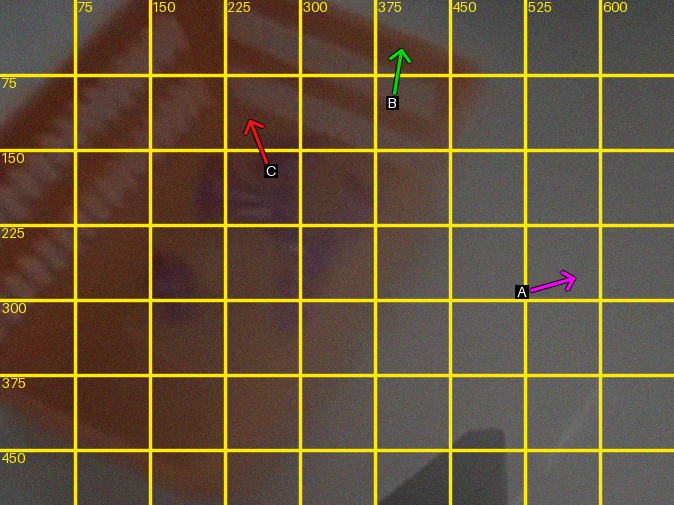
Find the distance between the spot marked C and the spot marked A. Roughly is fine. about 13 centimetres
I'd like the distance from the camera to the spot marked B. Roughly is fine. about 31 centimetres
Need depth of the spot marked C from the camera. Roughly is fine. about 37 centimetres
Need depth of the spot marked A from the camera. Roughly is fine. about 32 centimetres
